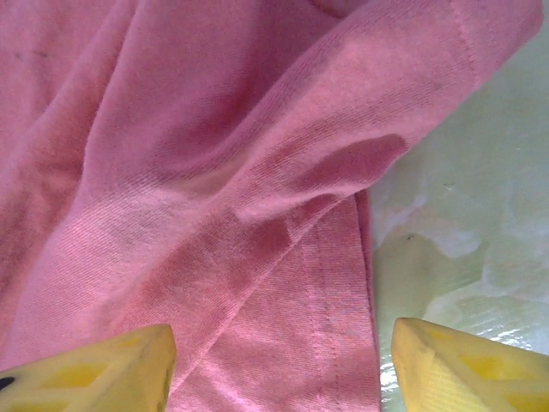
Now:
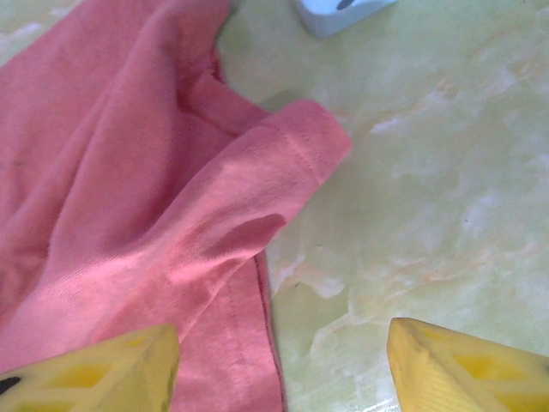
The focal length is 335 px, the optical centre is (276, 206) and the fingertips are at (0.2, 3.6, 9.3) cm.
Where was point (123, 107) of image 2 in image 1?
out of view
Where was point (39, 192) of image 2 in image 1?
[67, 90]
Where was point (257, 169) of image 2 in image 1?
[391, 56]
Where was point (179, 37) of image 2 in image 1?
out of view
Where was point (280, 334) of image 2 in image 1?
[382, 298]
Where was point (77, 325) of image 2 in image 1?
[122, 268]
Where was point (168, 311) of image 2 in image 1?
[233, 256]
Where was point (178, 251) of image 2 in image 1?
[254, 179]
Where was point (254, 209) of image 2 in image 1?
[369, 123]
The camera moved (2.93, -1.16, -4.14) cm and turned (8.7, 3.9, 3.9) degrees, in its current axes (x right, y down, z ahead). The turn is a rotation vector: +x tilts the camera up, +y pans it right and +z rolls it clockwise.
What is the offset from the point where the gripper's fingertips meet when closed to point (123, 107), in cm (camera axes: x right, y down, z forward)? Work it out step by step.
Match in image 1: out of view, so can't triangulate
Estimated depth ≈ 13.6 cm
Right of the camera = (x − centre x) × depth ÷ focal length = (123 − 276) × 13.6 ÷ 335 = -6.2 cm
Down from the camera = (y − centre y) × depth ÷ focal length = (107 − 206) × 13.6 ÷ 335 = -4.0 cm
From the fingertips = (right, down, depth) − fingertips = (-6.2, -4.0, 13.6) − (0.2, 3.6, 9.3) = (-6.4, -7.6, 4.3) cm
Is that point where the fingertips would close? no
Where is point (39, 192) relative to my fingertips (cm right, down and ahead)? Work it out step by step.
Match in image 1: (67, 90)
Lens distortion: small
With the camera's turn undone = (67, 90) rotated by (-8.7, -3.9, -3.9) degrees = (37, 156)
Shift in y = 156 − 192 = -36 px
Pixels from centre = 156 − 206 = -50 px
Depth = (focal length × move down − pixels from centre × move ahead) ÷ shift = (335 × (-1.16) − (-50) × (-4.14)) ÷ (-36) = (-388.6 − 207) ÷ (-36) = -595.6 ÷ (-36) = 16.5 cm
Right of the camera ≈ -11.9 cm
Down from the camera ≈ -0.7 cm
From the fingertips = (right, down, depth) − fingertips = (-11.9, -0.7, 16.5) − (0.2, 3.6, 9.3) = (-12.1, -4.3, 7.2) cm
Is that point where the fingertips would close? no
